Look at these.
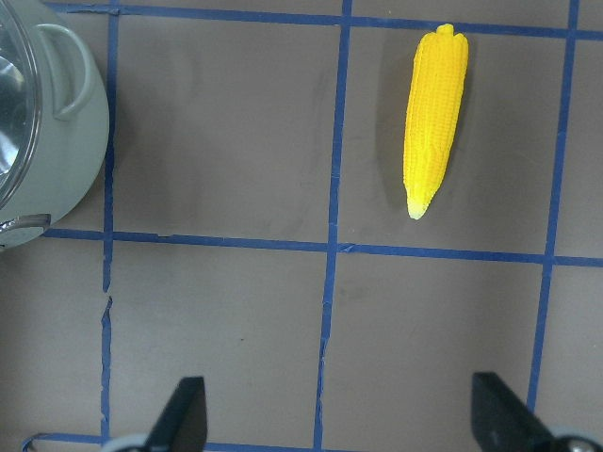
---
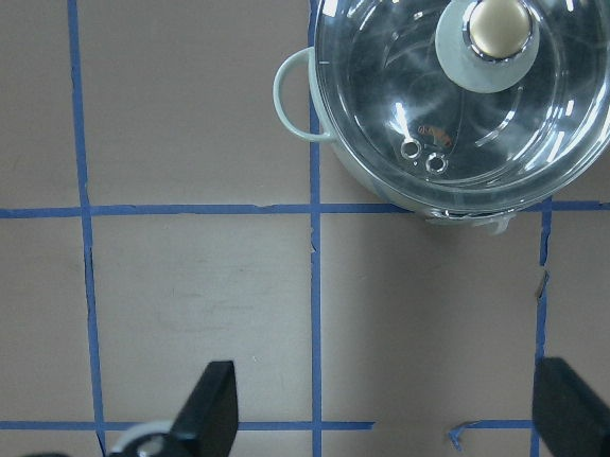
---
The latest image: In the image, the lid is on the right.
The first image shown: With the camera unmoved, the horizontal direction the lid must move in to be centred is right.
